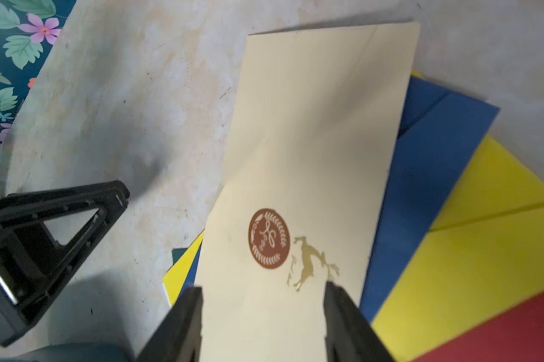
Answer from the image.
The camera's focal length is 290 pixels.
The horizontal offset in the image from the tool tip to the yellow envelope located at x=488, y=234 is 3.5 inches right.
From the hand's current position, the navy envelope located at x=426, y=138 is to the right.
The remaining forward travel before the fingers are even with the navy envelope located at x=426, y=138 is 2.0 inches.
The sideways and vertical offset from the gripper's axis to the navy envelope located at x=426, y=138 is 2.9 inches right and 1.3 inches up.
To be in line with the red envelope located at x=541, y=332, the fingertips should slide 3.9 inches right.
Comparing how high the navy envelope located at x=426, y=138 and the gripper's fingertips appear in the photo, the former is higher.
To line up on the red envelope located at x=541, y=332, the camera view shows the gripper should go down.
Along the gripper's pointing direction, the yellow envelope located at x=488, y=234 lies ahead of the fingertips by 0.8 inches.
